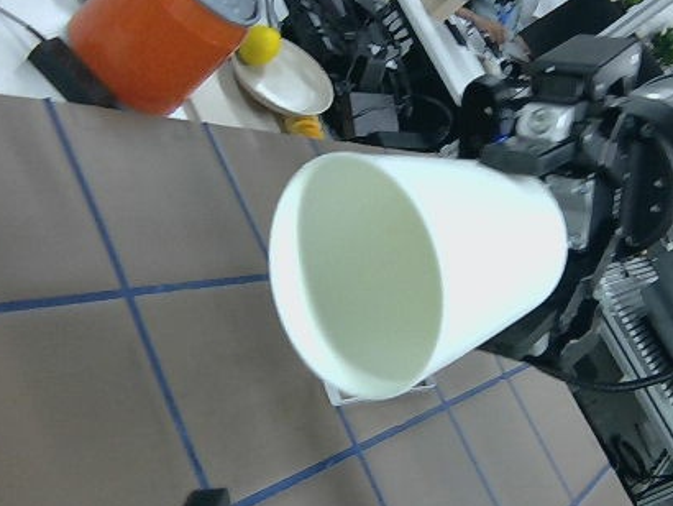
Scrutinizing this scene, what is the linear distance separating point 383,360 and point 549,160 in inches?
3.85

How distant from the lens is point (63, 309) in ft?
2.383

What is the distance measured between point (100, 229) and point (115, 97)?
266 mm

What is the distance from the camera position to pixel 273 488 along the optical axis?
0.800m

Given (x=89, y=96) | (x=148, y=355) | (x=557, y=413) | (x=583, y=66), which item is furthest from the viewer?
(x=557, y=413)

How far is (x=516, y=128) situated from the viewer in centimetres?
32.0

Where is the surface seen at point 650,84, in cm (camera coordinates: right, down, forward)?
(19.9, -10.7, 46.6)

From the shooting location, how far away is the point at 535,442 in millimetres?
1275

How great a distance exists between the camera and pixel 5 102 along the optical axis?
805 millimetres

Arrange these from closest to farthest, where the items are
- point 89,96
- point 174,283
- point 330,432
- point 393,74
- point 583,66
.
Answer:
point 583,66 → point 174,283 → point 330,432 → point 89,96 → point 393,74

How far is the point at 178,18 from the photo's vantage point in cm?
94.4

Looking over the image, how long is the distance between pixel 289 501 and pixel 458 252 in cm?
64.5

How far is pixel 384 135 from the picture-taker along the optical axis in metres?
1.468

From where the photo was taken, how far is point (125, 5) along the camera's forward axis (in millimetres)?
953

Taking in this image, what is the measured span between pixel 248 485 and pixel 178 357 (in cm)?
14.7

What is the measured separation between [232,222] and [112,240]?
0.193 metres

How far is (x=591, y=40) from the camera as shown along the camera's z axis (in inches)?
13.35

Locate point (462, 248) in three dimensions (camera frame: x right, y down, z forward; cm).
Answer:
(3.7, -0.1, 22.2)

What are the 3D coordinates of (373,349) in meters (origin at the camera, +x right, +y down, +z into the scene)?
(0.012, 0.031, 0.246)

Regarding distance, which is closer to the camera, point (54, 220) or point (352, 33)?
point (54, 220)

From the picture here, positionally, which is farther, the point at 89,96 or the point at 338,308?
the point at 89,96

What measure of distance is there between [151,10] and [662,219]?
0.755 metres

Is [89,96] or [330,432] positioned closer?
[330,432]
